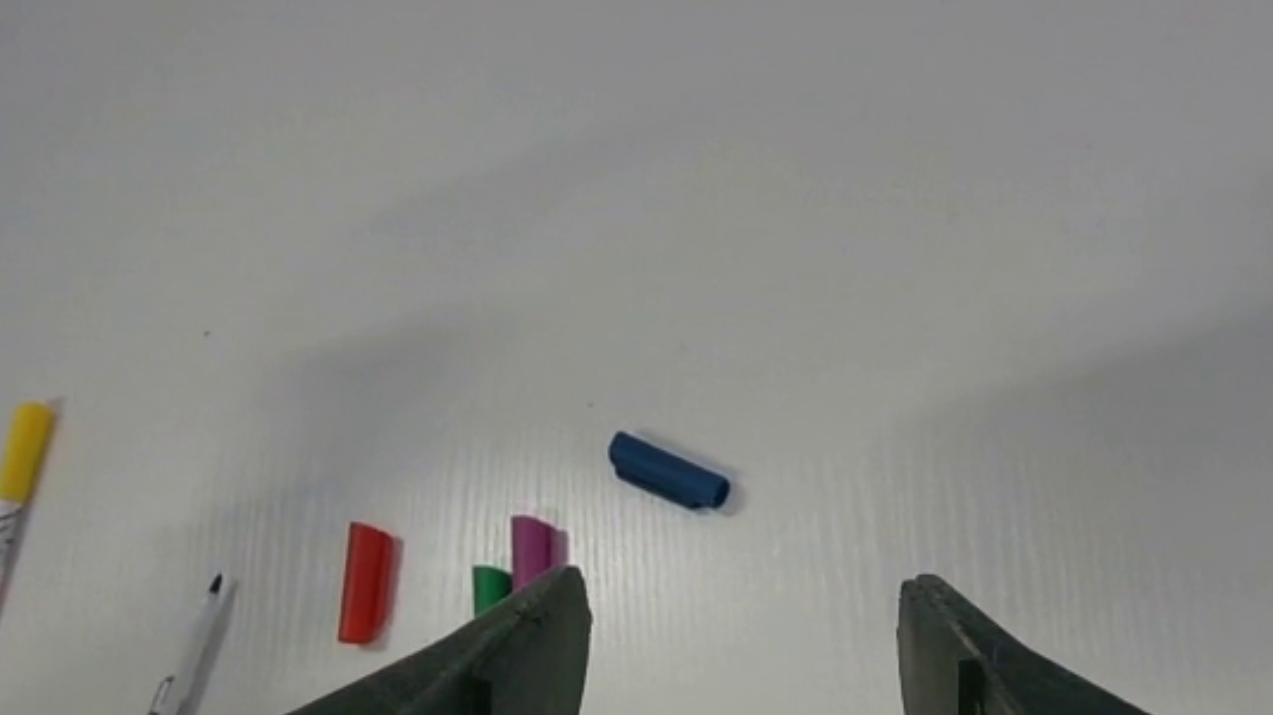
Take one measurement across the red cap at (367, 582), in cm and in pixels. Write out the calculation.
Real size ≈ 3.9 cm
Endpoints: (361, 641), (374, 528)
Size in the image = sqrt((374 - 361)^2 + (641 - 528)^2) = 114 px
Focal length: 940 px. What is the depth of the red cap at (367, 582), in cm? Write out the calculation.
Distance = focal length * real size / size in the image = 940 * 3.9 / 114 = 32.2 cm
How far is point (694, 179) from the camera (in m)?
0.340
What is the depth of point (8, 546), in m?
0.380
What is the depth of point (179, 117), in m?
0.430
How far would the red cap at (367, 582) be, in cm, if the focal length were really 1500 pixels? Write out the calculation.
Distance = focal length * real size / size in the image = 1500 * 3.9 / 114 = 51.3 cm
